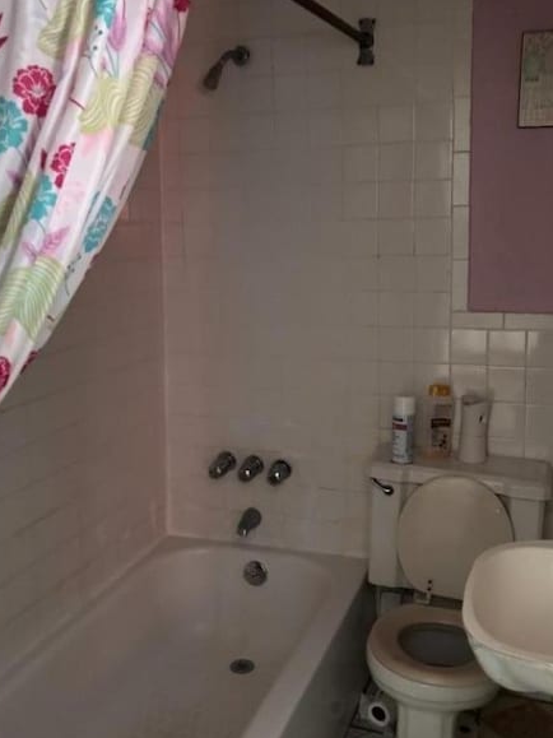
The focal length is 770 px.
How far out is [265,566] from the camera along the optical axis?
256 cm

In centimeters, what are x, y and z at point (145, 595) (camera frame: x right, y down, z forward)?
(-42, 72, 249)

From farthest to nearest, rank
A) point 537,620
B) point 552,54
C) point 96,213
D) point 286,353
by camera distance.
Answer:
1. point 286,353
2. point 552,54
3. point 537,620
4. point 96,213

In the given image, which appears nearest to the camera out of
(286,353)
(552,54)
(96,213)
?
(96,213)

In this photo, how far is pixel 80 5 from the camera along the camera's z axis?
3.12 ft

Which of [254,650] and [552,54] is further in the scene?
[254,650]

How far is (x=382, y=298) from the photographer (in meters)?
2.38

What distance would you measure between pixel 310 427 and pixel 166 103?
3.74 ft

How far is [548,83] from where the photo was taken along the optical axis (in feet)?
6.93

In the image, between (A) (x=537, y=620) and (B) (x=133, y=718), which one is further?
(B) (x=133, y=718)

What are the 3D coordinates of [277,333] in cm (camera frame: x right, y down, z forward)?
(0, -12, 250)

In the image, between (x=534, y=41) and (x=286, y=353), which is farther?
(x=286, y=353)

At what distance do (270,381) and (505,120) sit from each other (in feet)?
3.50

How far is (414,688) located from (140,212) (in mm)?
1592

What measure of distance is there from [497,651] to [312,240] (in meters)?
1.45

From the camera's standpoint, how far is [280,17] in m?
2.33

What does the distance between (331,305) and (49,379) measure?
89cm

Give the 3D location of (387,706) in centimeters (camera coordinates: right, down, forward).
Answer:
(33, 100, 229)

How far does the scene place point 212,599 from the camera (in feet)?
8.55

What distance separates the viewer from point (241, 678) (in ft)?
7.84

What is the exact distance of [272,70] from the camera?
2367mm

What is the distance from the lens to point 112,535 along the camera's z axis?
2400mm

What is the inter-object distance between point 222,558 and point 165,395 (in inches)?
23.0
